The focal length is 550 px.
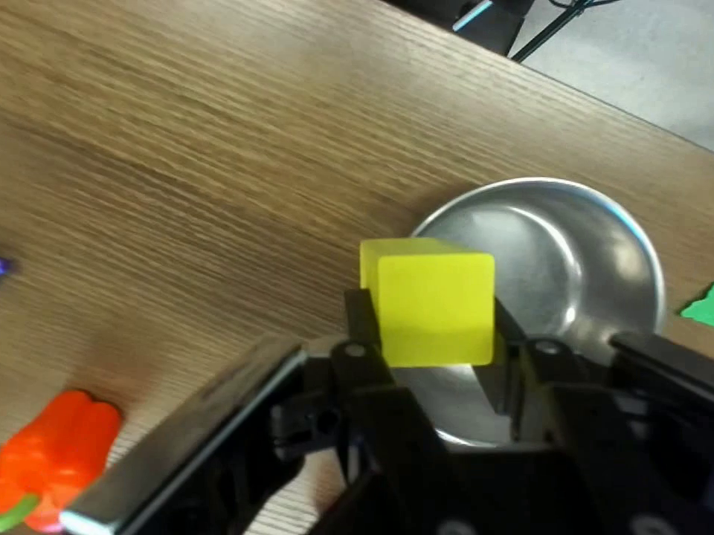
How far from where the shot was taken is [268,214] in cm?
26.3

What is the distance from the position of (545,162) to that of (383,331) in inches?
6.42

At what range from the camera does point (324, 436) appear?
0.119 m

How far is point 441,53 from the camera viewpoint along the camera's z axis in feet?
0.818

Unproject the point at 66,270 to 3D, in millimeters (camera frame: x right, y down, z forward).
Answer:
(-144, 2, 264)

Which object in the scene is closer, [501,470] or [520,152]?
[501,470]

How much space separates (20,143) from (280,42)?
0.130 m

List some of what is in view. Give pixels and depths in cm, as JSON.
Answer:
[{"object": "yellow block", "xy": [436, 311], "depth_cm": 14.5}]

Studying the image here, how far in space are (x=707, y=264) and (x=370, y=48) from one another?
20.2 centimetres

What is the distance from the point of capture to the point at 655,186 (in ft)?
0.905

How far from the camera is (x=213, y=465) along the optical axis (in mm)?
89

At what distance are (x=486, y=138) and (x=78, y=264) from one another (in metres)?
0.208

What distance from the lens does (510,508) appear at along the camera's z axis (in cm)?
8.3

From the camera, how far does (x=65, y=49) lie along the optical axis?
23.4 cm

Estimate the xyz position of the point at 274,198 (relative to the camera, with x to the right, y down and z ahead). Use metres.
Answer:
(-0.040, -0.033, 0.261)

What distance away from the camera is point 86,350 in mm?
276

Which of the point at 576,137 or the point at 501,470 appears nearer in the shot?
the point at 501,470

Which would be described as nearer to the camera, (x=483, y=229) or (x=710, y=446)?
(x=710, y=446)
